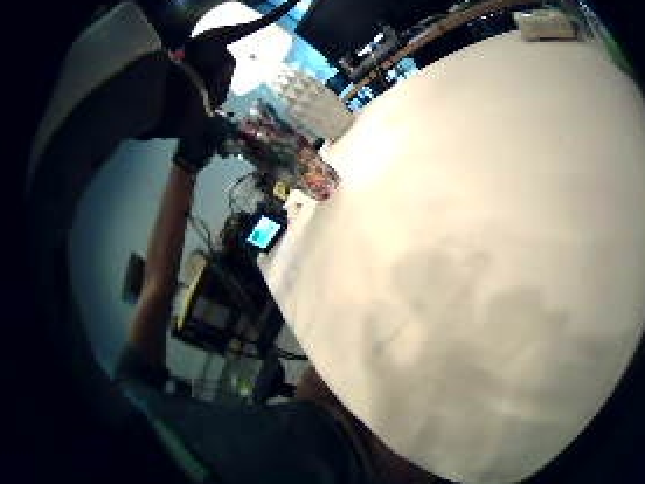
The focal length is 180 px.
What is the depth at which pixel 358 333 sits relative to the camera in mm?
169

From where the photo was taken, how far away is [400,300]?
0.496 ft

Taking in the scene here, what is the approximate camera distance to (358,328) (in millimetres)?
172

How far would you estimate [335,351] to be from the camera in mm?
178

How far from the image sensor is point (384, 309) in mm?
160
